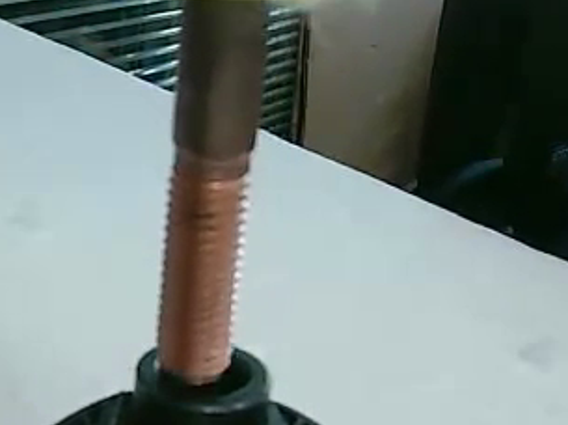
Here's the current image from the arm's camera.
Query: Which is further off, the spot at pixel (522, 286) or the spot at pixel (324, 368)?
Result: the spot at pixel (522, 286)
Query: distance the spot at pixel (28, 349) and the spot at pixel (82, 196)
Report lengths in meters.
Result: 0.142m
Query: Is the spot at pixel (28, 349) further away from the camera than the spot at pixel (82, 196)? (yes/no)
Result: no
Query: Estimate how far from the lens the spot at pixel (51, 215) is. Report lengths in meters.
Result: 0.456m
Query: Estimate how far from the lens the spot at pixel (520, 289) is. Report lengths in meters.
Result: 0.441m
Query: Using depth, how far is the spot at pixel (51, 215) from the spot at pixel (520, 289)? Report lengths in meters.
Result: 0.253m
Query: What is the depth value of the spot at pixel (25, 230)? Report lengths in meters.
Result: 0.438m
